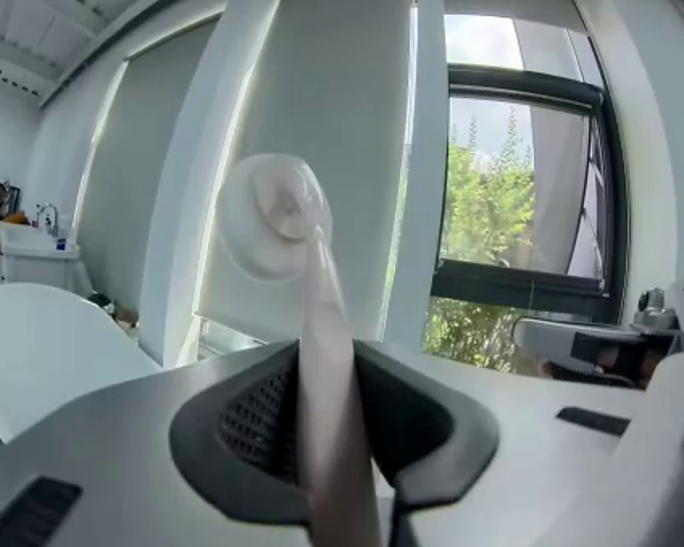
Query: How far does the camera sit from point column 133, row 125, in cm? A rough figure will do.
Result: About 128 cm.
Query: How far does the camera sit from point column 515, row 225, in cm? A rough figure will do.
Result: About 87 cm.
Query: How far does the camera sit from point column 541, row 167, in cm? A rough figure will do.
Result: About 82 cm.
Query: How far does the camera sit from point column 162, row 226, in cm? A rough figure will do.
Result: About 91 cm.
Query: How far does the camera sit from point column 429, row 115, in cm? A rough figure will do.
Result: About 60 cm.
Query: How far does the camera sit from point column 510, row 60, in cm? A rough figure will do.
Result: About 75 cm.
